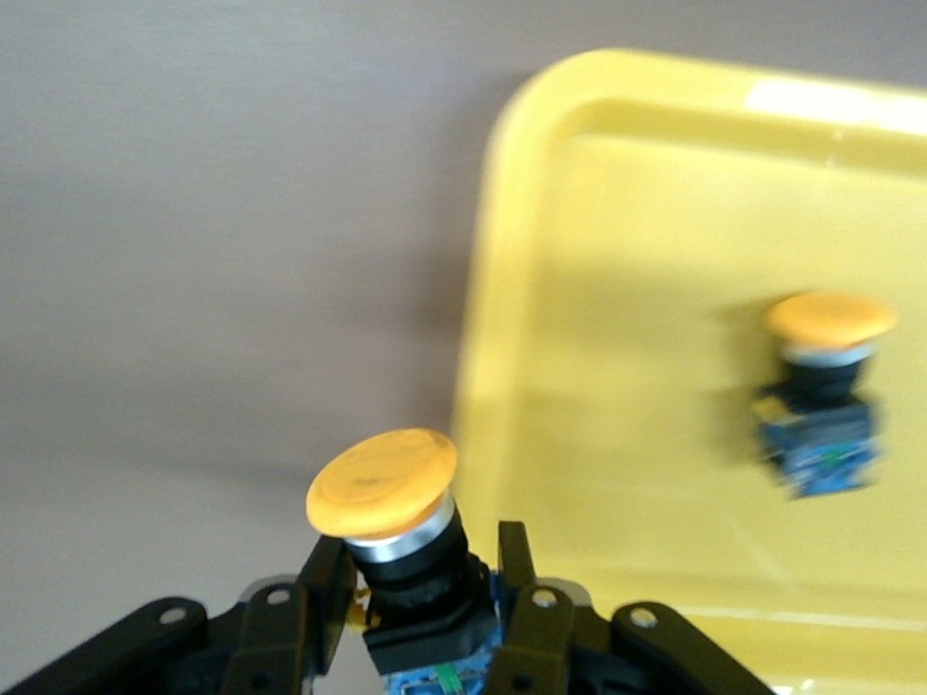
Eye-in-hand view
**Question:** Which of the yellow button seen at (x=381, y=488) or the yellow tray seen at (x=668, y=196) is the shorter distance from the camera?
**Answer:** Comparing how far the yellow button seen at (x=381, y=488) and the yellow tray seen at (x=668, y=196) are from the camera, the nearer is the yellow button.

